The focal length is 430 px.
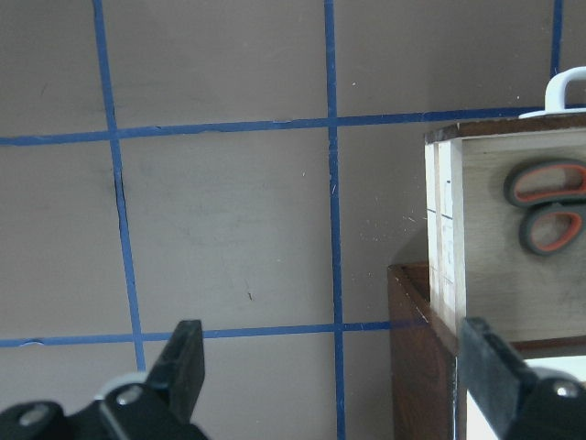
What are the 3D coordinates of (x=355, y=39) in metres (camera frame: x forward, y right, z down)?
(0.450, 0.058, -0.189)

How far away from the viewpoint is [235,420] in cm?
52.8

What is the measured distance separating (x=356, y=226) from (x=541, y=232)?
188 millimetres

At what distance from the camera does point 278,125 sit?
0.47 m

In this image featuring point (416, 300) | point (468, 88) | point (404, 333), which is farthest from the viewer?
point (468, 88)

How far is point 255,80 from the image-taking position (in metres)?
0.46

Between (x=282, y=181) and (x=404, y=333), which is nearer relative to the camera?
(x=404, y=333)

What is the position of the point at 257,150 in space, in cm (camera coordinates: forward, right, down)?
(47.0, -4.7, -7.5)

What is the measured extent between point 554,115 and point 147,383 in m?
0.30

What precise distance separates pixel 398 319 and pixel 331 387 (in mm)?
138

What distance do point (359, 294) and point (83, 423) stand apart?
1.387ft

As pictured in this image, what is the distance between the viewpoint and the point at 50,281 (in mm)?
495

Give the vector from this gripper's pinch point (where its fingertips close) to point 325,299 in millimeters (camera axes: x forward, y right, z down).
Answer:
(342, 18, 55)

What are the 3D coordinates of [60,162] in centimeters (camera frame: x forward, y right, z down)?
(47.1, -26.4, -6.2)

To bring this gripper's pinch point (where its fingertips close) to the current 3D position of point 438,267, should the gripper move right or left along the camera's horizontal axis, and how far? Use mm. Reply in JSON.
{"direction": "right", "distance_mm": 102}

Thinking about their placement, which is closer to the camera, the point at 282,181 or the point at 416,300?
the point at 416,300

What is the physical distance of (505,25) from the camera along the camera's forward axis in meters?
0.45

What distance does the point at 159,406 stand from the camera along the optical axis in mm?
94

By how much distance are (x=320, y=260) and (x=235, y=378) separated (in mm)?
179

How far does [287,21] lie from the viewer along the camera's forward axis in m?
0.45

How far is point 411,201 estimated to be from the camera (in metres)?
0.48

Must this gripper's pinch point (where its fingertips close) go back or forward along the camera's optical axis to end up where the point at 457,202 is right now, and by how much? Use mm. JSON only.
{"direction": "forward", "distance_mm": 151}

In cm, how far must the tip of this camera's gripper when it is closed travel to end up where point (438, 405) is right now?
22.3

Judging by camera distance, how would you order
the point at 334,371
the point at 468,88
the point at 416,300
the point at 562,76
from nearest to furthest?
the point at 562,76, the point at 416,300, the point at 468,88, the point at 334,371

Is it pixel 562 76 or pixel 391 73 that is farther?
pixel 391 73

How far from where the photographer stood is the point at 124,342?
50.9 cm

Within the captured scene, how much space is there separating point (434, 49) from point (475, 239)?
21.7cm
